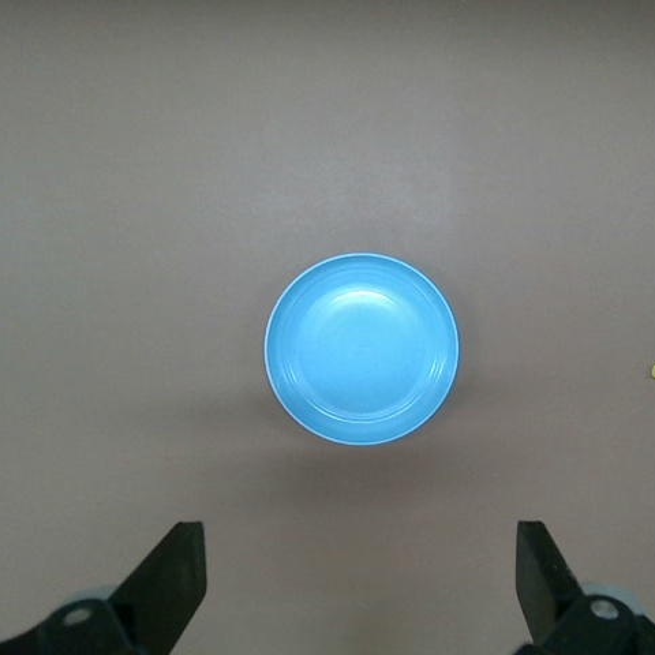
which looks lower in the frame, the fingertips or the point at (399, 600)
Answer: the point at (399, 600)
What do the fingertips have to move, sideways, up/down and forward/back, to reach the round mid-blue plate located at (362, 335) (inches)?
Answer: left by 1.0, up by 1.0, forward by 15.6
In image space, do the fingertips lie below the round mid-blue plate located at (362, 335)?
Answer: yes
